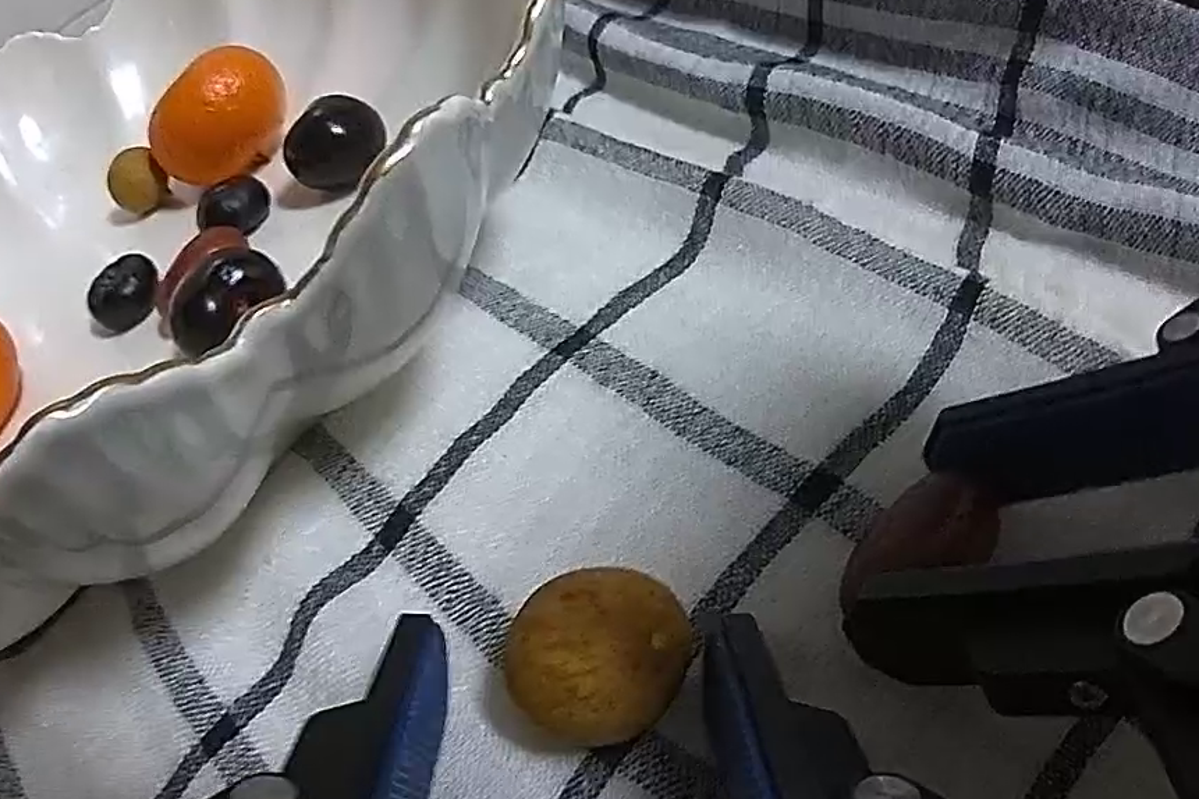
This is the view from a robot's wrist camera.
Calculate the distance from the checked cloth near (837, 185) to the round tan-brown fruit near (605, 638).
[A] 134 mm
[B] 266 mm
[A] 134 mm
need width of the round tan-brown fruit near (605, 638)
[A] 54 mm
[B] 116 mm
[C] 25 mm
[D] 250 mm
[C] 25 mm
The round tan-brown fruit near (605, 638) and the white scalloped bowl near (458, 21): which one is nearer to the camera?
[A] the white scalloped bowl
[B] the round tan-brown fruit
[B] the round tan-brown fruit
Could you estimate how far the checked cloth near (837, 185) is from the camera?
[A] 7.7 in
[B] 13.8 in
[A] 7.7 in
